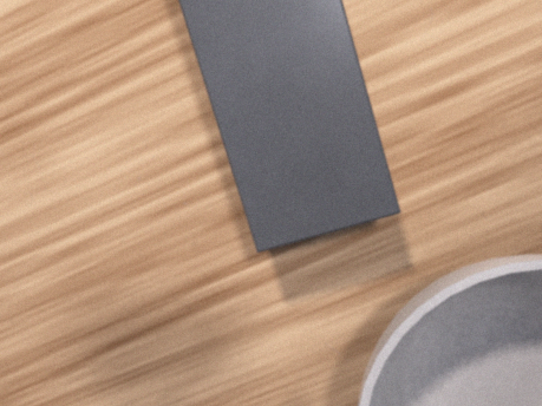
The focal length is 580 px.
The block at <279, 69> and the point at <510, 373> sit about 15 centimeters from each other.
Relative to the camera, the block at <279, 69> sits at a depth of 19 centimeters.
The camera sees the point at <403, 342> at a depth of 23 centimeters.
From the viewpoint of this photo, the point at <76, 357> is 25 centimeters away.
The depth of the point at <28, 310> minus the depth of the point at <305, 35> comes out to 6 centimeters.
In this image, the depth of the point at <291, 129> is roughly 20 centimeters.
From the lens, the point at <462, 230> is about 23 centimeters away.
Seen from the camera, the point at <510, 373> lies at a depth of 24 centimeters.
